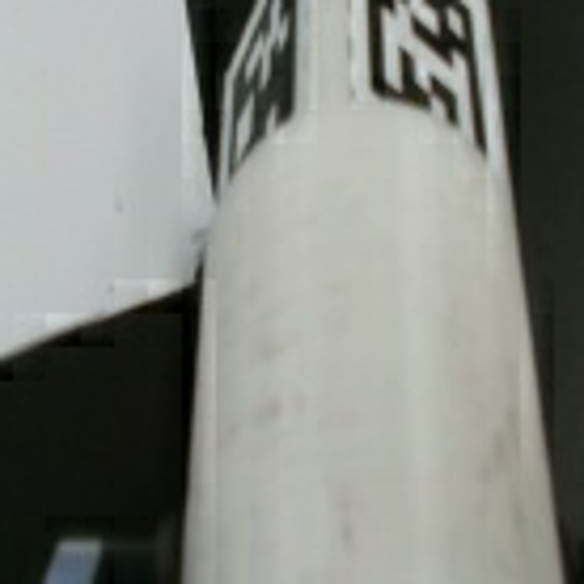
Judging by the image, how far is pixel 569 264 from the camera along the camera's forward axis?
117 millimetres

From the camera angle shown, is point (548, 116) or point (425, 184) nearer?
point (425, 184)

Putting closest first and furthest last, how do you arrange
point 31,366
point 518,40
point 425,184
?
1. point 425,184
2. point 31,366
3. point 518,40

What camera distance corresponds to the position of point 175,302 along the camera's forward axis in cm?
11.9

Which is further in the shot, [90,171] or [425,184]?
[90,171]

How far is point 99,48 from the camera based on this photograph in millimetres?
141

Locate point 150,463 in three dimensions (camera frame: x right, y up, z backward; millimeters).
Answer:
(-22, -15, -108)

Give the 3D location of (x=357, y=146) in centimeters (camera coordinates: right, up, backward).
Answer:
(0.7, 0.9, -7.1)

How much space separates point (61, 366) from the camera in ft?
0.378

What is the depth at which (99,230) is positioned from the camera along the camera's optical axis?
4.91 inches

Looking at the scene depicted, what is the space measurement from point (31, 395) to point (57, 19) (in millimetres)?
53

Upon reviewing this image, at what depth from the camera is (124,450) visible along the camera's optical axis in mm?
109

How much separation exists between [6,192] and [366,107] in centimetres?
8.7

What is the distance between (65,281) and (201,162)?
27mm

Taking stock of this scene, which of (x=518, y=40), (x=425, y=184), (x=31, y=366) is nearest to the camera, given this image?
(x=425, y=184)

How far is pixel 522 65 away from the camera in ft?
0.441

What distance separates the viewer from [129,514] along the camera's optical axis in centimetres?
10.6

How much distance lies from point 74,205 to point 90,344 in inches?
0.74

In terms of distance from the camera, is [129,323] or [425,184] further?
[129,323]

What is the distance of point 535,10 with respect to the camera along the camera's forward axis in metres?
0.140

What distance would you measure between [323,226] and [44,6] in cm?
9.7

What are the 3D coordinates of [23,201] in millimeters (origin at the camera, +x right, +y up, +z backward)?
(-50, 10, -128)
